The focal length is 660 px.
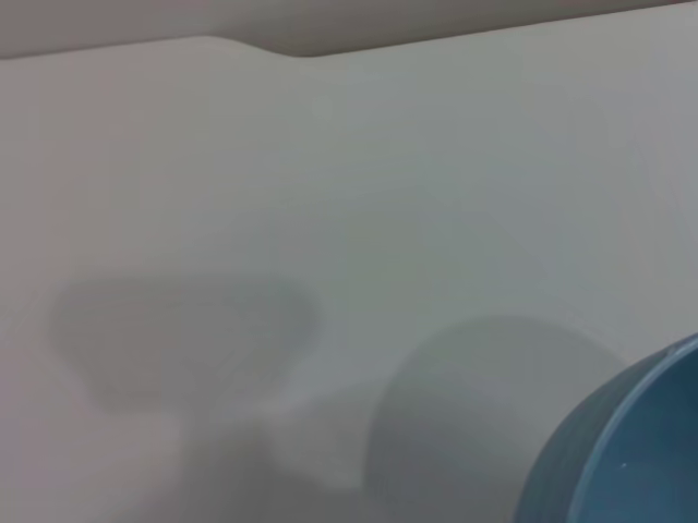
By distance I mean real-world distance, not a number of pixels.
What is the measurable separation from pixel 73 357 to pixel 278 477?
0.317 feet

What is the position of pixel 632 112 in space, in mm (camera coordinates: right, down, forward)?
(164, -86, 379)

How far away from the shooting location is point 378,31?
0.412 m

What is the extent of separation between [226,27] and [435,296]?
0.628 ft

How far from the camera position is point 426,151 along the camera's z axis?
348mm

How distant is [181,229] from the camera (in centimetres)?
30.8

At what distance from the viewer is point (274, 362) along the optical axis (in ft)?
0.934

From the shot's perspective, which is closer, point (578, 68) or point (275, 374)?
point (275, 374)

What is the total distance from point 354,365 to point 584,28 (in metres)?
0.267

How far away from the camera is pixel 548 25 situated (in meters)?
0.410

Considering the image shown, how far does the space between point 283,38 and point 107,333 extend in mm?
207

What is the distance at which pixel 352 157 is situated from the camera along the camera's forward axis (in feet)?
1.116

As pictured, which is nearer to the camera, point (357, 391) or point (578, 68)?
point (357, 391)

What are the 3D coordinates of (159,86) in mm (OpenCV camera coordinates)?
(-93, -92, 344)

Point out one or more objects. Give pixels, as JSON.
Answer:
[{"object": "blue bowl", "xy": [634, 447]}]

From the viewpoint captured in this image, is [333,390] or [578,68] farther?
[578,68]

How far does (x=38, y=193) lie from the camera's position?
0.304 metres

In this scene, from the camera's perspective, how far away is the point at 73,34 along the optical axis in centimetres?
33.6
